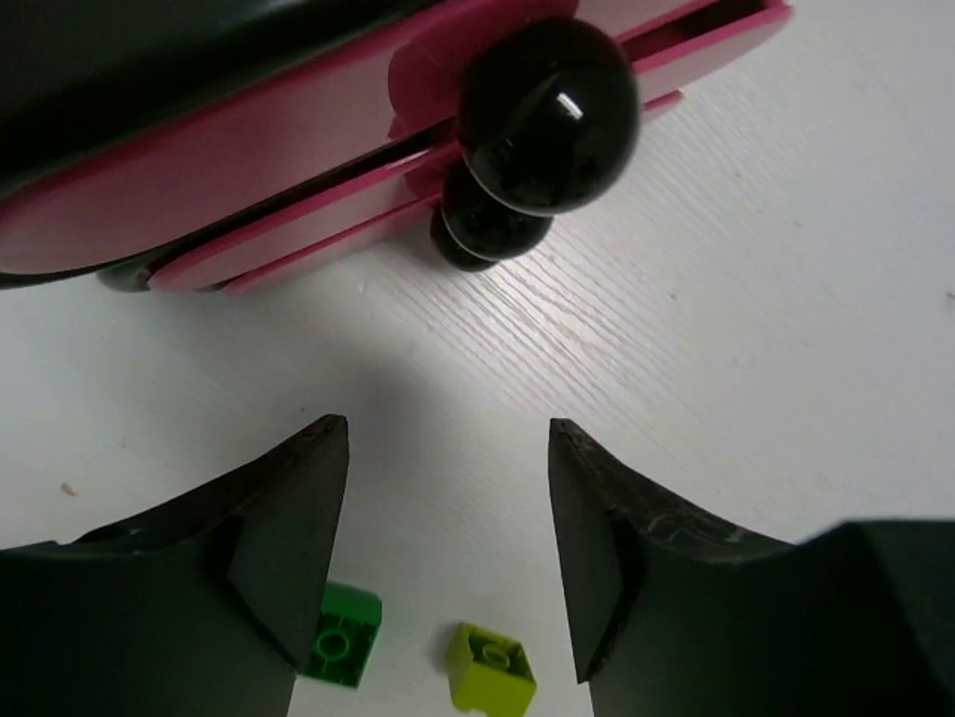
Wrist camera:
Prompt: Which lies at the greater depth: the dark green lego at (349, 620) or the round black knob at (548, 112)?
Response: the dark green lego

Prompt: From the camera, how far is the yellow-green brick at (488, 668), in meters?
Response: roughly 0.24m

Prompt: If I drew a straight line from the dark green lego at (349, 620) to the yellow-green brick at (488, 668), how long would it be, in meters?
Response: roughly 0.06m

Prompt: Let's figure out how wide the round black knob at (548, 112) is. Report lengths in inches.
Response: roughly 1in

